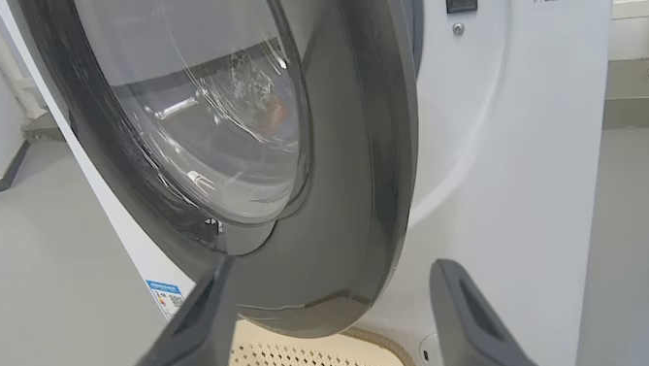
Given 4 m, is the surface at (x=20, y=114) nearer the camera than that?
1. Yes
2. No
1
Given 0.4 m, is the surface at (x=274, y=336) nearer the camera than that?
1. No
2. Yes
1
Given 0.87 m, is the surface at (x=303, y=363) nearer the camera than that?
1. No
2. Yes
2
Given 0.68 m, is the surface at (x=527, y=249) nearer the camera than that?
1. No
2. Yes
2
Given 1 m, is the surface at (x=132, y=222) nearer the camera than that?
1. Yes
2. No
1
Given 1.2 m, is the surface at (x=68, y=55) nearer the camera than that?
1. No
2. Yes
2
